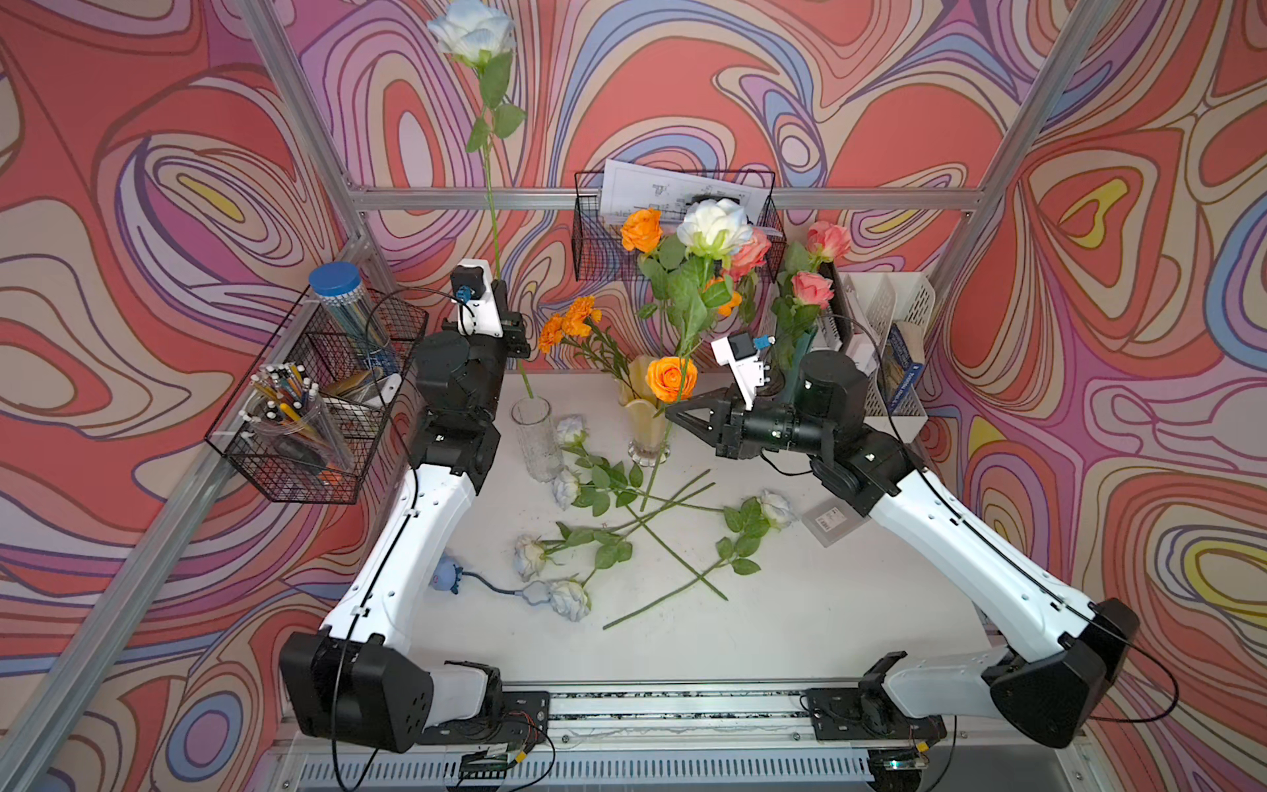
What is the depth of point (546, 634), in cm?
83.9
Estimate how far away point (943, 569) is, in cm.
47.1
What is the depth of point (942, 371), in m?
1.066
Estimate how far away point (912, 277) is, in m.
1.049
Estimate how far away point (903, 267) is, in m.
1.053
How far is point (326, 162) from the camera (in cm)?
83.7
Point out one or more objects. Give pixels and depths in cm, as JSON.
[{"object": "pen cup with pens", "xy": [291, 418], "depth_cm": 60.4}]
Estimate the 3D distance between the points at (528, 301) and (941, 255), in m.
0.900
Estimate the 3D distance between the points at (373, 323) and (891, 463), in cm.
77.0
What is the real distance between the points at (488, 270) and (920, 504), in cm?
52.8
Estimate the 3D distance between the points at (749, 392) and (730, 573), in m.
0.459
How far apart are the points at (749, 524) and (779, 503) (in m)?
0.070
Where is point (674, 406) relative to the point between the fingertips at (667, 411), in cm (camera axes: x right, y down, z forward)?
0.9, -0.7, -1.2
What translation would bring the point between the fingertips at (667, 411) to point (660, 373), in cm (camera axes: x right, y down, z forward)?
-0.8, -5.3, 4.0
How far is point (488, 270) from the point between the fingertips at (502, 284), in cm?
10.3
